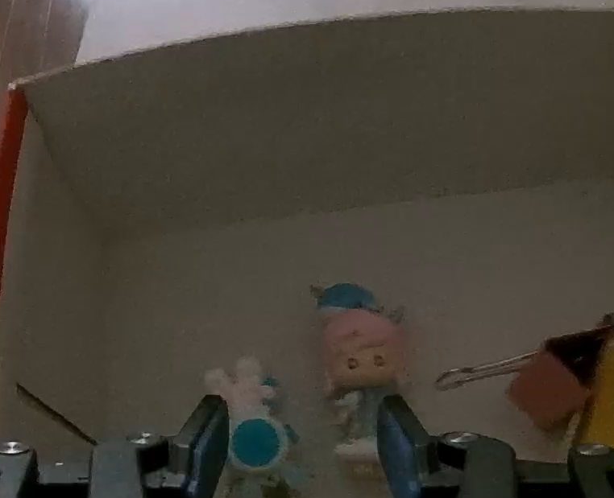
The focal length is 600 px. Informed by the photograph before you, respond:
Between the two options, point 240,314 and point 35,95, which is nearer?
point 35,95

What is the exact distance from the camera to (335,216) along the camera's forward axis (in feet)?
0.928

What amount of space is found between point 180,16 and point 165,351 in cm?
23.9

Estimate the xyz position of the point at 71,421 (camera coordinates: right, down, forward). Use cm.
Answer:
(-8.5, 6.2, 20.0)

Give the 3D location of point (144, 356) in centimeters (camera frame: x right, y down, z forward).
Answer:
(-7.0, 4.6, 25.1)

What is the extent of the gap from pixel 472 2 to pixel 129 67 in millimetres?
266

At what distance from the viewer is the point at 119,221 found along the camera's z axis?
0.271 meters

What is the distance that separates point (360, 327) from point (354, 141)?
7.9 centimetres

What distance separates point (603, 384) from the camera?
195mm

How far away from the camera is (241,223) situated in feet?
0.926

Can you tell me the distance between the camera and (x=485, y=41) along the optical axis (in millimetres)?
216

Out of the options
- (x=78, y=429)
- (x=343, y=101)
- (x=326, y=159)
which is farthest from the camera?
(x=326, y=159)

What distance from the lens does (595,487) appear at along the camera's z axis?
0.082 meters

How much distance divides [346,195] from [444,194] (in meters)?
0.048

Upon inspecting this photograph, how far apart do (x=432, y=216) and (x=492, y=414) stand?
0.097m

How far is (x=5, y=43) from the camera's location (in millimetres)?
1606

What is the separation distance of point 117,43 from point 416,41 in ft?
0.771

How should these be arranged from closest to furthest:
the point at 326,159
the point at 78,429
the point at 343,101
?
1. the point at 78,429
2. the point at 343,101
3. the point at 326,159

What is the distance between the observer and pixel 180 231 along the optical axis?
281 mm

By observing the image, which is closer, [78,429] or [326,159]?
[78,429]

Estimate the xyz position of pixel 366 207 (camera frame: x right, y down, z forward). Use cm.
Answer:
(2.8, -2.0, 28.4)

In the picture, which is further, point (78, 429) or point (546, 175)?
point (546, 175)

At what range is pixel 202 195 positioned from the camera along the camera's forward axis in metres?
0.266
